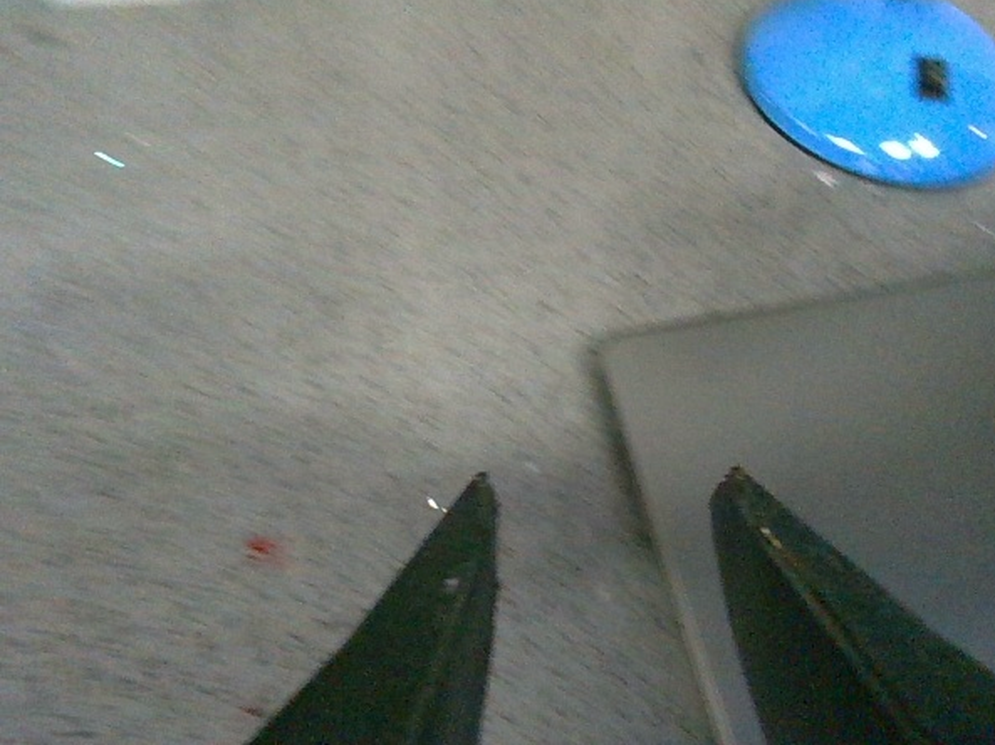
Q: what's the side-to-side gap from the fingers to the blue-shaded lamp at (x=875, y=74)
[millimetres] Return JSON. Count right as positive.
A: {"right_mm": 159}
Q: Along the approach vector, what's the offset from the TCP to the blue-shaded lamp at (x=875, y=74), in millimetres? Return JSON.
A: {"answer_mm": 276}
